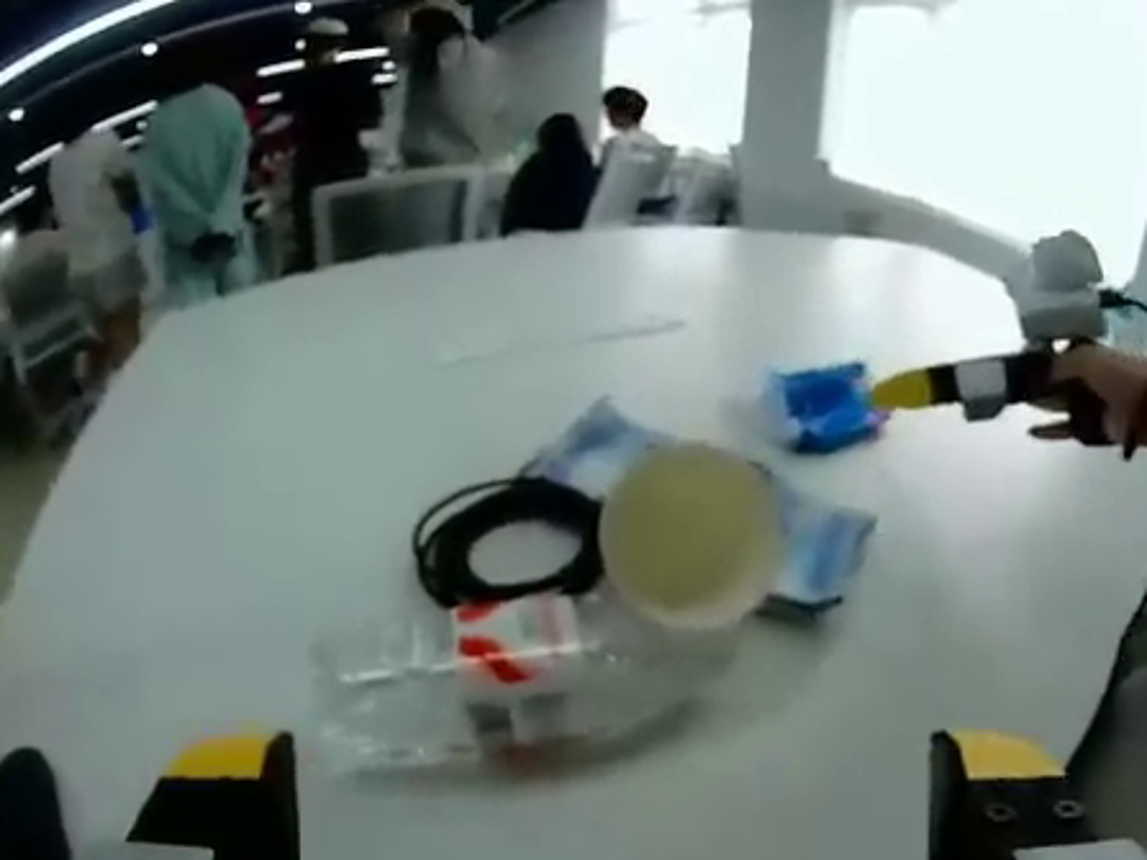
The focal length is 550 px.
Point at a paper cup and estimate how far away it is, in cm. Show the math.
Location: (686, 524)
Edge pixels: (688, 445), (688, 630)
Size in pixels = 630 - 445 = 185 px
True size ≈ 7.0 cm
Distance = focal length × true size / size in pixels = 550 × 7.0 / 185 = 20.8 cm
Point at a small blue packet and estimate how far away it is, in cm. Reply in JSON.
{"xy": [819, 409], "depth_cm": 43.5}
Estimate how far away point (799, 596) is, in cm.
26.7
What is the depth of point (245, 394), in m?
0.463
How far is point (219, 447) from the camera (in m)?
0.384
